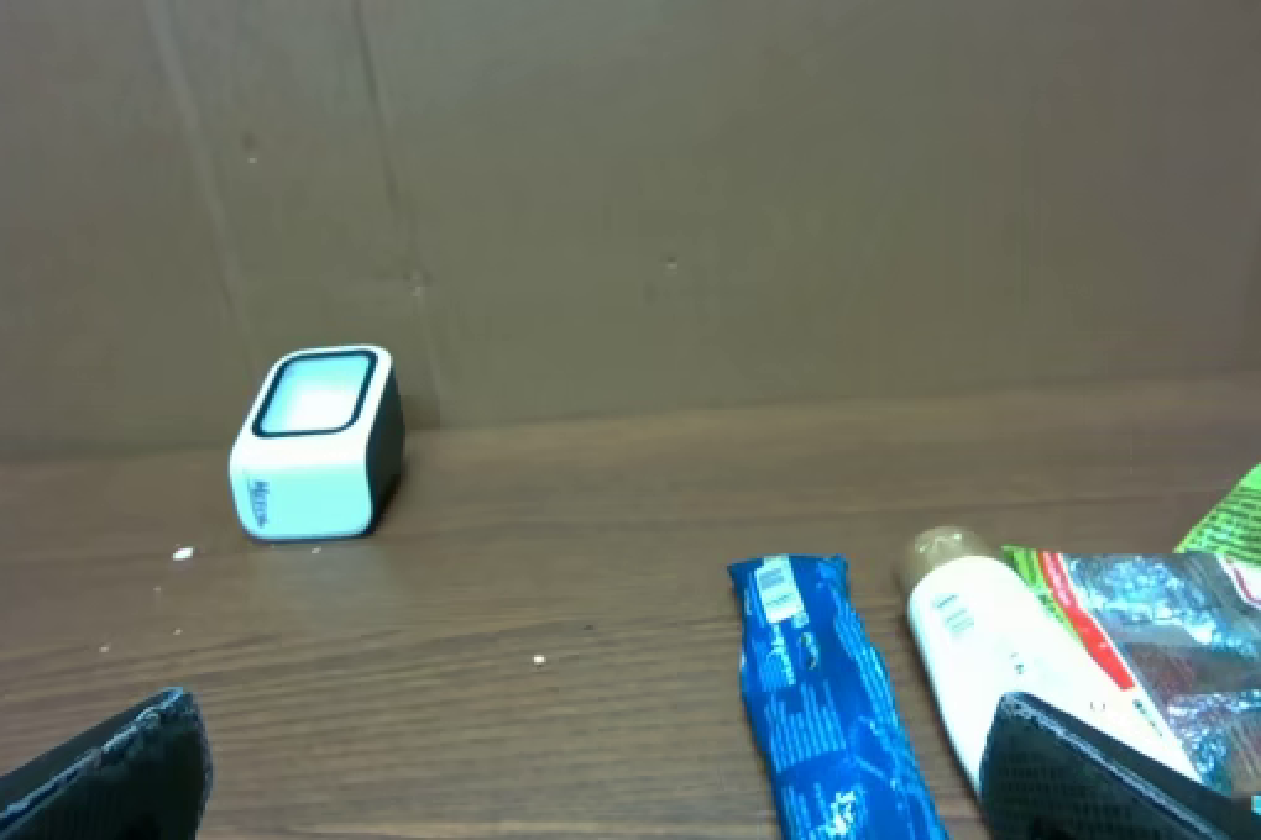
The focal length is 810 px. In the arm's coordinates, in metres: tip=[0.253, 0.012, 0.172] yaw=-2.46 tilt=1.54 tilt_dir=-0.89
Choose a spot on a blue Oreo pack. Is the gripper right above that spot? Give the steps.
Blue Oreo pack: pixel (859, 819)
Where the gripper would land: below the image
Offset right in the image ~ 0.069 m
Offset up in the image ~ 0.104 m
Image right, in the arm's axes = (cos(yaw), sin(yaw)) = (cos(-2.46), sin(-2.46)) = (-0.777, -0.630)
Image up, in the arm's axes = (-sin(yaw), cos(yaw)) = (0.630, -0.777)
Move = offset right * image right + offset up * image up = 0.069 * (-0.777, -0.630) + 0.104 * (0.630, -0.777) = (0.012, -0.124) m
Goal = tip + move = (0.253, 0.012) + (0.012, -0.124) = (0.265, -0.112) m
Distance to move = sqrt(0.012**2 + (-0.124)**2) = 0.125 m
Lined up (within 0.02 m)? 0.125 >= 0.02, so no
